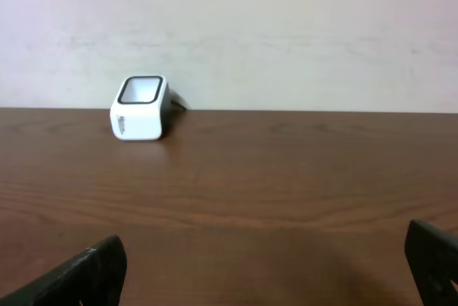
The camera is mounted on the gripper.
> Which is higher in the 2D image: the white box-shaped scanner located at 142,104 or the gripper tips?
the white box-shaped scanner located at 142,104
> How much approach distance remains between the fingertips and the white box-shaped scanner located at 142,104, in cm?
approximately 39.7 cm
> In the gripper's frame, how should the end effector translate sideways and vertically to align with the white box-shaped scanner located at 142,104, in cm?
20.4 cm left and 5.3 cm down
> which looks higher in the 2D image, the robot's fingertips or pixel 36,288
the robot's fingertips
